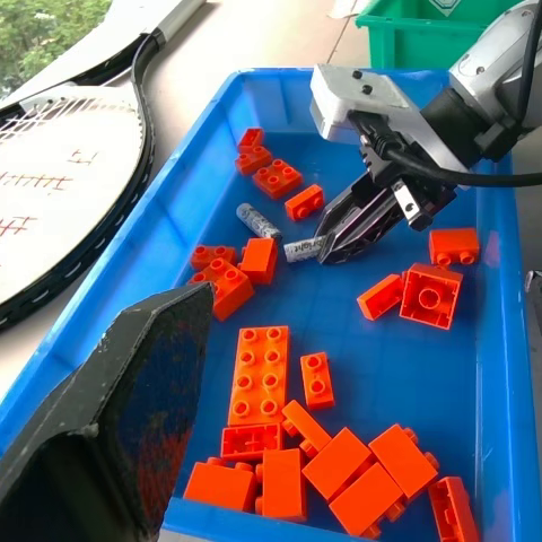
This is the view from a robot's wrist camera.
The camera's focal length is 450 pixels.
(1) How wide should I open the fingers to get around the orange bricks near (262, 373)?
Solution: ~3.1 centimeters
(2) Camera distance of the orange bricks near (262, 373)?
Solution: ~24.9 centimeters
